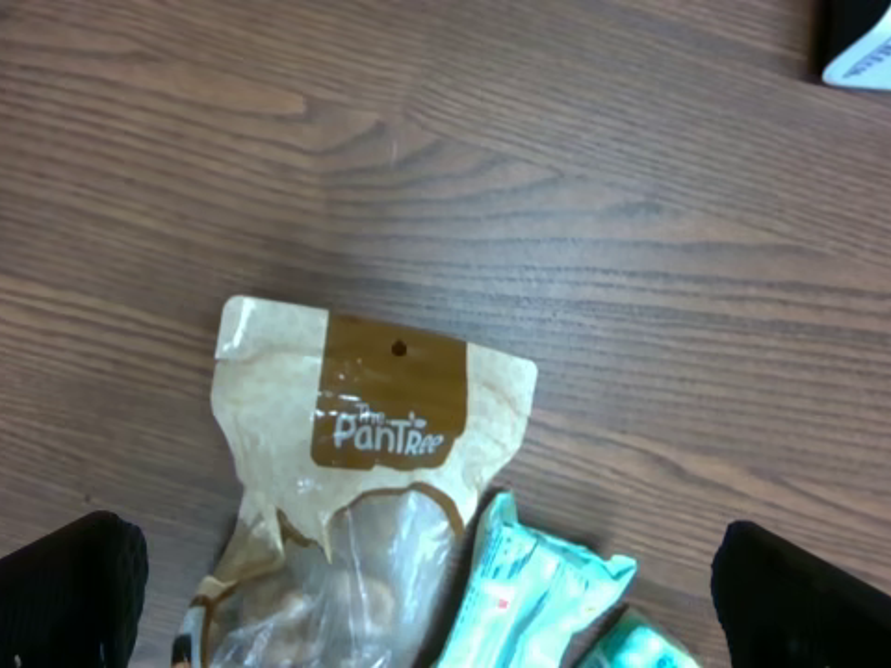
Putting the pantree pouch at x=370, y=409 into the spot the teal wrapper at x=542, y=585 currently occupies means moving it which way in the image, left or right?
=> Right
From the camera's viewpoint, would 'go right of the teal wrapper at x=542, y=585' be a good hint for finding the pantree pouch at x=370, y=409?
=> No
